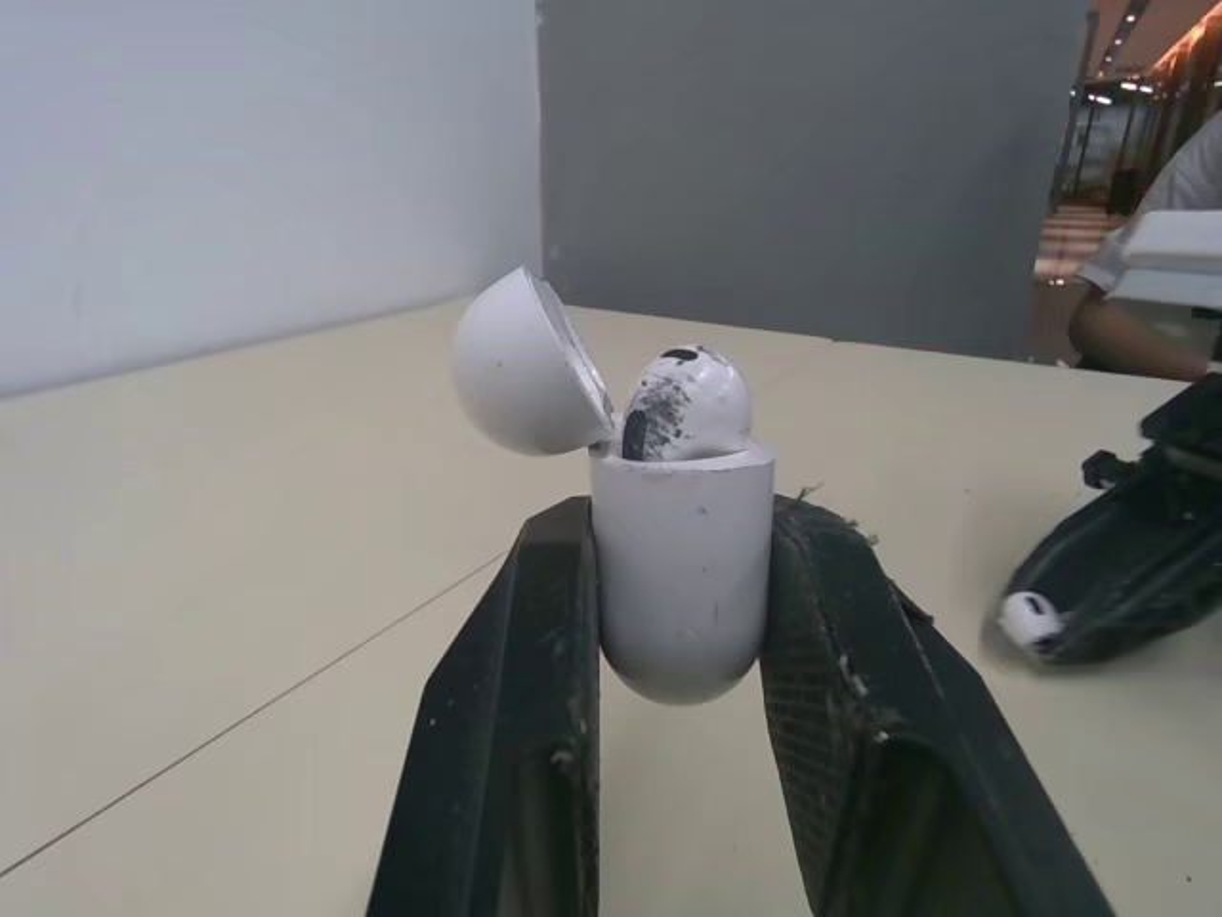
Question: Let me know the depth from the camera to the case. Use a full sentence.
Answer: Seen from the camera, the case lies at a depth of 7.5cm.

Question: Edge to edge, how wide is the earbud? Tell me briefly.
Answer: The earbud measures 1.7cm across.

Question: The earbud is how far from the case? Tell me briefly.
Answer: Going straight from the case to the earbud covers 20.0cm.

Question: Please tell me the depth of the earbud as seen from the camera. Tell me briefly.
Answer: The distance from the camera to the earbud is 22.9cm.

